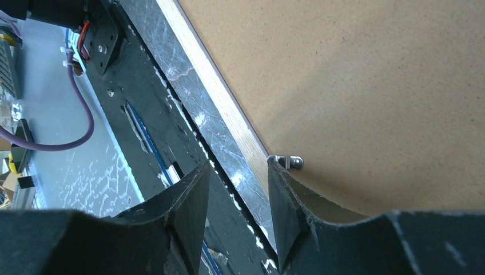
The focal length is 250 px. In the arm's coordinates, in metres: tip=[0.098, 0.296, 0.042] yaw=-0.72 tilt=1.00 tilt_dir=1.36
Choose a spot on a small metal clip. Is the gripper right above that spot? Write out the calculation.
Small metal clip: at (289, 162)
Spot straight below the gripper: (258, 161)
Gap right in the picture ≈ 0.022 m
Gap up in the picture ≈ 0.001 m
Picture right, in the arm's axes = (cos(yaw), sin(yaw)) = (cos(-0.72), sin(-0.72)) = (0.752, -0.659)
Picture up, in the arm's axes = (-sin(yaw), cos(yaw)) = (0.659, 0.752)
Move = gap right × picture right + gap up × picture up = 0.022 × (0.752, -0.659) + 0.001 × (0.659, 0.752) = (0.017, -0.014) m
Target = tip + move = (0.098, 0.296) + (0.017, -0.014) = (0.115, 0.282) m
Distance to move = √(0.017² + (-0.014)²) = 0.022 m
Lined up (within 0.02 m)? 0.022 ≥ 0.02, so no
